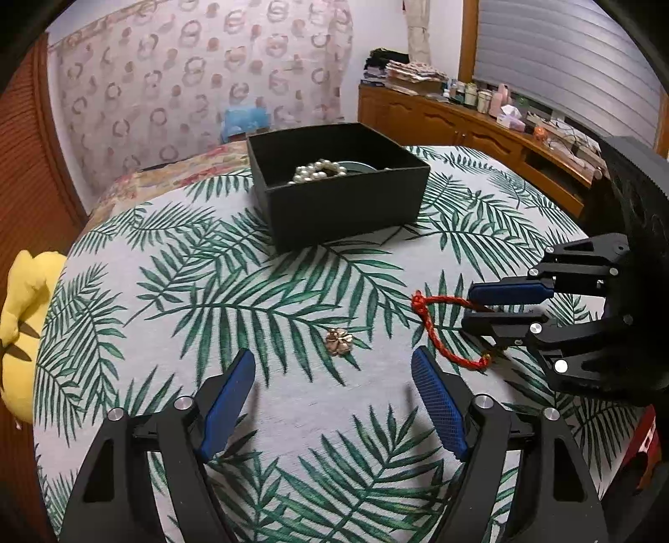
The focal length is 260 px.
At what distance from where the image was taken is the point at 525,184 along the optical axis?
309 mm

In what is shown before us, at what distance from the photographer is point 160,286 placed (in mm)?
167

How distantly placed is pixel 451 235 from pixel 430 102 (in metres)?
1.525

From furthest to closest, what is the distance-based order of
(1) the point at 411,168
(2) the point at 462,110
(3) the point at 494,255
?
(2) the point at 462,110
(3) the point at 494,255
(1) the point at 411,168

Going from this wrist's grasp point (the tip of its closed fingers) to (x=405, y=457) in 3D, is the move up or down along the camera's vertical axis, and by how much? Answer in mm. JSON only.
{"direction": "down", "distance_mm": 51}

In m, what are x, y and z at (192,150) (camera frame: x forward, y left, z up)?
(1.561, 1.087, 1.023)

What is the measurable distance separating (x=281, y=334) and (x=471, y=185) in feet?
0.957

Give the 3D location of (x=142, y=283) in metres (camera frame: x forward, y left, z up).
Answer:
(0.169, 0.158, 0.001)

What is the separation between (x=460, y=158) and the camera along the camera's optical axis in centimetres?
34.4

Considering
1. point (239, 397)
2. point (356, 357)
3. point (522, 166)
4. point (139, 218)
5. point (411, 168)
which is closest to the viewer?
point (239, 397)

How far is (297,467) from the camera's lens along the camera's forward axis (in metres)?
0.100

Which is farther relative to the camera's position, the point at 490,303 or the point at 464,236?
the point at 464,236

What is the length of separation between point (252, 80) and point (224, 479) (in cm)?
213.9

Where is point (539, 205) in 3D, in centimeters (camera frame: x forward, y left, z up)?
(27.2, -29.7, 11.5)

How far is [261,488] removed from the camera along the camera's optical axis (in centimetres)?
9.1

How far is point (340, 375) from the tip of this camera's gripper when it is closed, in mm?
15

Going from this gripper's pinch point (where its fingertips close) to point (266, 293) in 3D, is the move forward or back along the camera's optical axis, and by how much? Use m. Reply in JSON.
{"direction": "forward", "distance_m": 0.035}

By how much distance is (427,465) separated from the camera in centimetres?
9.9

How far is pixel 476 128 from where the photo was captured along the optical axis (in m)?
1.029

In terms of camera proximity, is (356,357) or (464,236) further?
(464,236)

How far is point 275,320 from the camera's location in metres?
0.153

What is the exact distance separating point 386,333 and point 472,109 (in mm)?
1790

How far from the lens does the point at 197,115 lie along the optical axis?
1387 mm

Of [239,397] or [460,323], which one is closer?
[239,397]

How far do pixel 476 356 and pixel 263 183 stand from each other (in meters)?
0.174

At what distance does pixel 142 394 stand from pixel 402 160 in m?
0.266

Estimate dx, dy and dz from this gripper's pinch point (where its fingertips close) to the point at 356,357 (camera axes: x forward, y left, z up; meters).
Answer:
(0.008, -0.012, -0.006)
